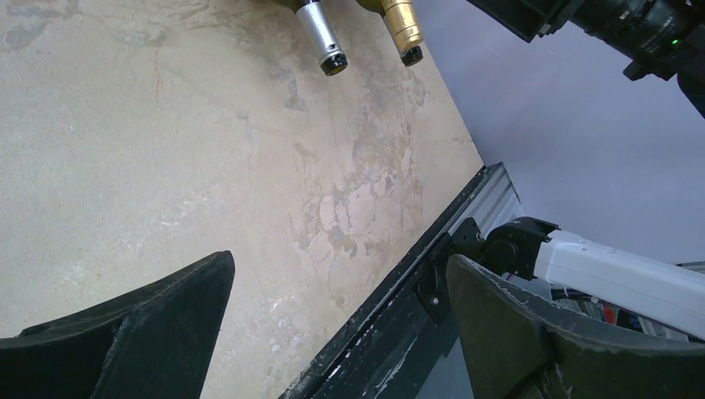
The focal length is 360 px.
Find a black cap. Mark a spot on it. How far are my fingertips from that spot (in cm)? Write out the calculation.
Where the fingertips would meet: at (339, 260), depth ≈ 14.8 cm
Black cap: at (333, 64), depth ≈ 36.9 cm
Ahead = object depth − fingertip depth = 36.9 − 14.8 = 22.1 cm
Right of the fingertips ≈ -1.7 cm
Down from the fingertips ≈ -16.5 cm
Total distance = √(ahead² + right² + down²) = √(22.1² + (-1.7)² + (-16.5)²) = 27.6 cm
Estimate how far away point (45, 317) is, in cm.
24.8
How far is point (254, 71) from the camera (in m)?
0.41
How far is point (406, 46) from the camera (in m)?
0.39
